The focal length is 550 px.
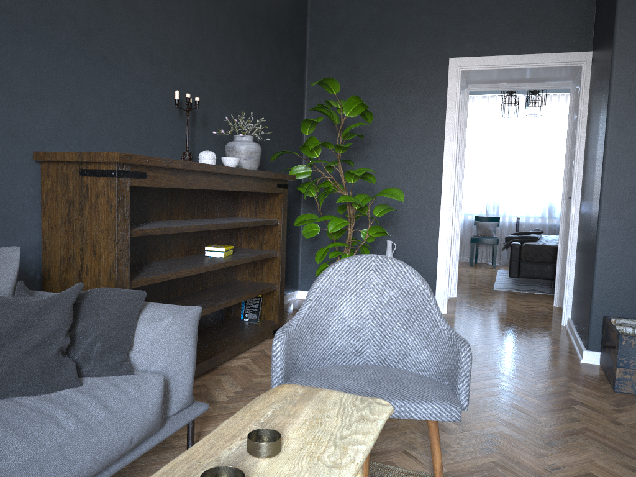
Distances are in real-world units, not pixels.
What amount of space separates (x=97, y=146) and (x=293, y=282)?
2.90 meters

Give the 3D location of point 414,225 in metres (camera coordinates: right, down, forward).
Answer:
(0.89, -0.20, 5.09)

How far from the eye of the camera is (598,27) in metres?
4.20

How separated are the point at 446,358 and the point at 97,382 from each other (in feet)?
3.72

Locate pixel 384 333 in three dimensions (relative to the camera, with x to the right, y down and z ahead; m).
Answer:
(0.25, 0.32, 2.04)

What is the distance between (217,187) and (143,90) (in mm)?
678

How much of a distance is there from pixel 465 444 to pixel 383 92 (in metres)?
3.57

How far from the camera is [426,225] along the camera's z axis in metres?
5.05

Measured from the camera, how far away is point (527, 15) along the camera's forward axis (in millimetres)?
4637

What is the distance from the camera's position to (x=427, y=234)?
5.05 meters

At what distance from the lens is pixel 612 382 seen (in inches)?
124

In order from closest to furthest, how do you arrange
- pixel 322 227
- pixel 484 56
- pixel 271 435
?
1. pixel 271 435
2. pixel 484 56
3. pixel 322 227

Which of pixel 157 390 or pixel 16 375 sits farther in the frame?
pixel 157 390

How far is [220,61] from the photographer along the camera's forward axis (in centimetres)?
382

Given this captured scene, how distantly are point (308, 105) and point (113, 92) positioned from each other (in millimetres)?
2739

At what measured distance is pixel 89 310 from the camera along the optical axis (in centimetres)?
183

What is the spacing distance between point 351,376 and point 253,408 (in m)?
0.71

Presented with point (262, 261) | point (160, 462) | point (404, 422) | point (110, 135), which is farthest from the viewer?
point (262, 261)

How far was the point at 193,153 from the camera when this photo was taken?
3575 mm

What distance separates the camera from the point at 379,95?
5103mm

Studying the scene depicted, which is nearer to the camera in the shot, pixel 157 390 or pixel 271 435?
pixel 271 435

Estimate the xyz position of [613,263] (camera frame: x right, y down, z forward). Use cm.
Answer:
(190, 10, 354)

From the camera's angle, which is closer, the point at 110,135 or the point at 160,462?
the point at 160,462
